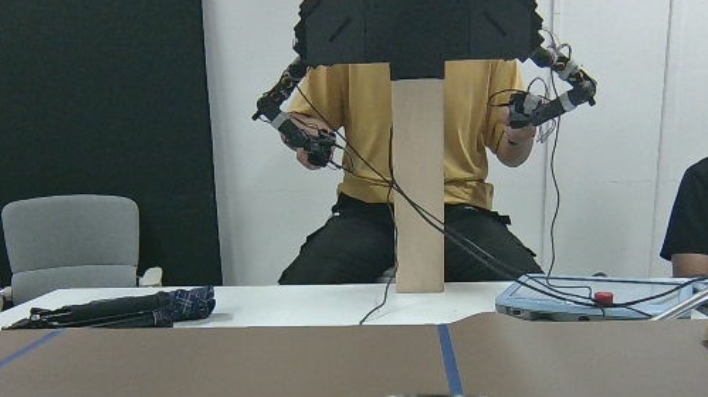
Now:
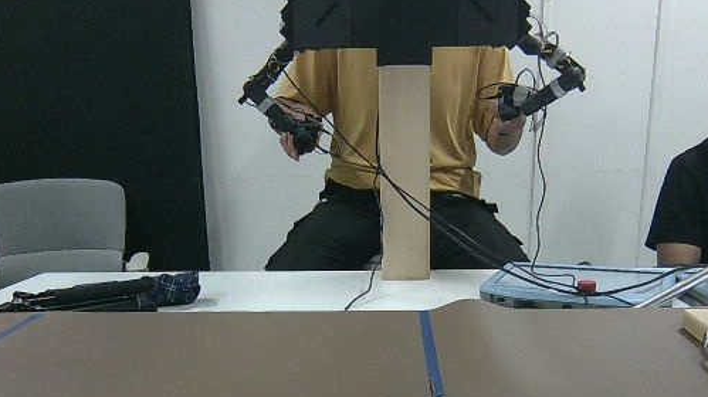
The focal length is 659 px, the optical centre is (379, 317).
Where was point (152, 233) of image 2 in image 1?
[165, 248]
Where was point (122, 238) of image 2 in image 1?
[136, 254]
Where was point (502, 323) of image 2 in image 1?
[521, 336]
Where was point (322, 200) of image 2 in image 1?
[335, 214]
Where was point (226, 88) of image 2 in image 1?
[238, 103]
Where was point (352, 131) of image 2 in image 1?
[364, 144]
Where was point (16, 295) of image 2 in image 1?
[33, 312]
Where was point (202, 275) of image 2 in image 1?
[216, 290]
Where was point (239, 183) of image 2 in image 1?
[251, 198]
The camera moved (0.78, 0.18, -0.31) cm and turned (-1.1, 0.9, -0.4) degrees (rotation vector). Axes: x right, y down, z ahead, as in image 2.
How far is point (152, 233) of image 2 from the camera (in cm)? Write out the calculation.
Match in image 1: (165, 248)
Lens distortion: small
With the camera's turn undone = (165, 248) rotated by (1.1, -0.9, 0.4) degrees = (154, 233)
Parallax in x = 154 - 152 = 2 px, too small to triangulate
Depth ≈ 237.7 cm
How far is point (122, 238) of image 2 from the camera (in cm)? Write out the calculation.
Match in image 1: (136, 254)
Lens distortion: small
With the camera's turn undone = (136, 254) rotated by (1.1, -0.9, 0.4) degrees = (124, 239)
Parallax in x = 124 - 122 = 2 px, too small to triangulate
Depth ≈ 231.4 cm
